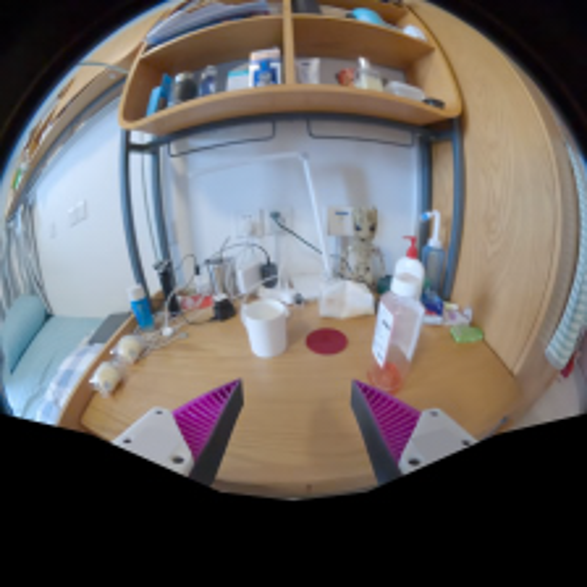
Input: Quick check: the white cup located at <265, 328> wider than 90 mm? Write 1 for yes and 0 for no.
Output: 0
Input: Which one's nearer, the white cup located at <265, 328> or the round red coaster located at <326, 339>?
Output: the white cup
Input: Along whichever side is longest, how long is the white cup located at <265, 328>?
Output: around 113 mm
